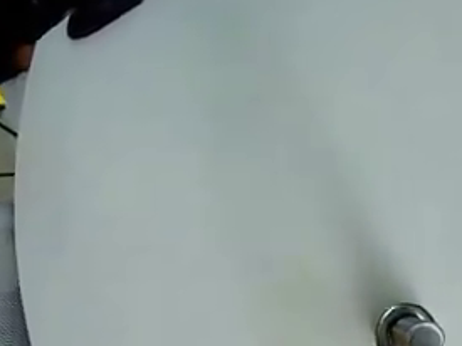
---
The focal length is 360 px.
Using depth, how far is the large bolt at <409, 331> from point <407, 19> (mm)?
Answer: Estimated: 259 mm.
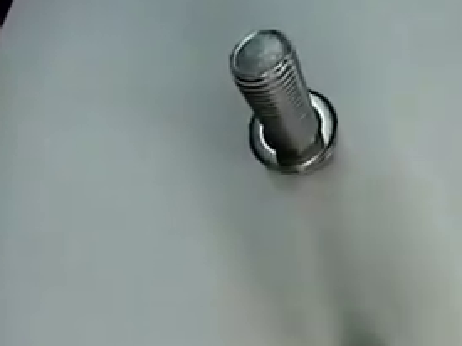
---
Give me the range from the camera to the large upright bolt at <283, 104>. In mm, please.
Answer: Close to 107 mm.
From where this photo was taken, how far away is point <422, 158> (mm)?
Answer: It's about 134 mm away.
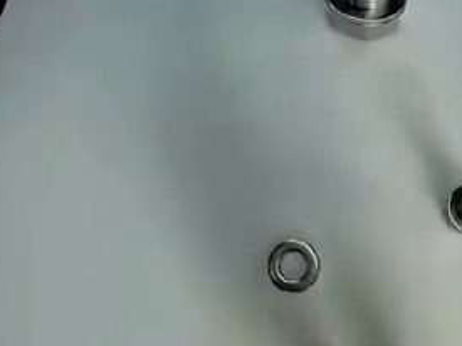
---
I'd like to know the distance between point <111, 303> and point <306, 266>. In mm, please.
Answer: That's roughly 93 mm.
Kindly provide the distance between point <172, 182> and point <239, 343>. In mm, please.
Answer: Looks like 74 mm.
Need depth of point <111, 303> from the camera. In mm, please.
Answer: Point <111, 303> sits about 153 mm away.
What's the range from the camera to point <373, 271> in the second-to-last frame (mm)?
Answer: Looks like 127 mm.
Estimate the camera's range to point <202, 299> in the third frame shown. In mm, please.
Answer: 137 mm.
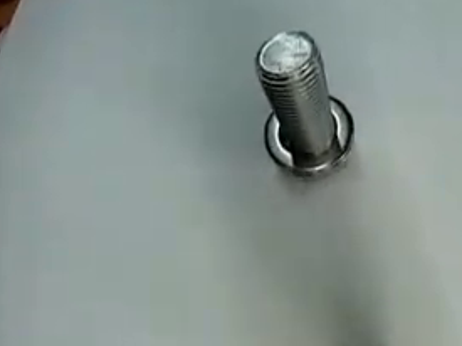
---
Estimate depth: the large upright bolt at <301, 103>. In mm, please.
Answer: It's about 106 mm away.
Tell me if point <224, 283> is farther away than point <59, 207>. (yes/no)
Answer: No
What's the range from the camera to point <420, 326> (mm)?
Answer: Approximately 113 mm.
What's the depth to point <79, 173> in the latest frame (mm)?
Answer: About 205 mm from the camera.
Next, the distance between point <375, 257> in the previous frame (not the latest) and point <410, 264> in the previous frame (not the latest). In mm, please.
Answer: Straight line: 14 mm.
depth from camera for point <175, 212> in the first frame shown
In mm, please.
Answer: It's roughly 255 mm from the lens.
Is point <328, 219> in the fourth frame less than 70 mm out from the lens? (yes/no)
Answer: No
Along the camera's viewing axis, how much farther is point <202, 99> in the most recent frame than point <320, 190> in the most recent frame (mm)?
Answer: Estimated 41 mm.
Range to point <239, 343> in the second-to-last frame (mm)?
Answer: Around 127 mm.
